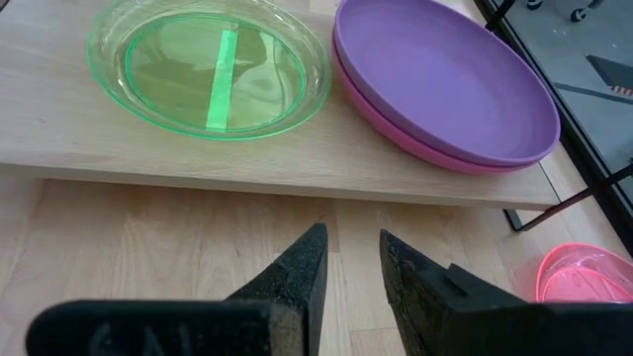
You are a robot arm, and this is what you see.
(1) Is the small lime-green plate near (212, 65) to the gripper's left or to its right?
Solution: left
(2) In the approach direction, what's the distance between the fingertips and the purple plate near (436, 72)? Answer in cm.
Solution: approximately 20.2 cm
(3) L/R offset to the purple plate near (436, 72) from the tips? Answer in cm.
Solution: right 9.3 cm
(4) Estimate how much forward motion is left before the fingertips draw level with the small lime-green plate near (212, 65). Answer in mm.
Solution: approximately 143 mm
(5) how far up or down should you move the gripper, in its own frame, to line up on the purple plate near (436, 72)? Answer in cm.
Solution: up 4.5 cm
